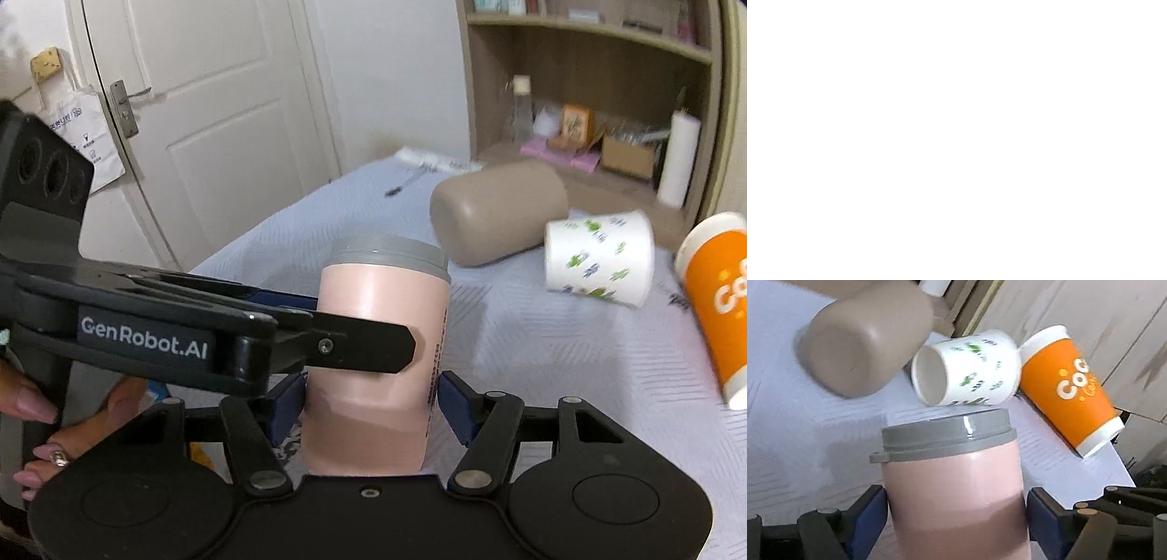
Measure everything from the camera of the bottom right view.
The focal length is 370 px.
width of the white leaf-print paper cup @ column 967, row 368?
0.059 m
real length of the white leaf-print paper cup @ column 967, row 368?
0.101 m
What's nearer the camera in this picture, the grey lid @ column 948, row 435 or the white leaf-print paper cup @ column 967, row 368?
the grey lid
Which is closest to the camera between the orange paper cup @ column 1071, row 393 and the beige cup @ column 866, row 341?
the beige cup
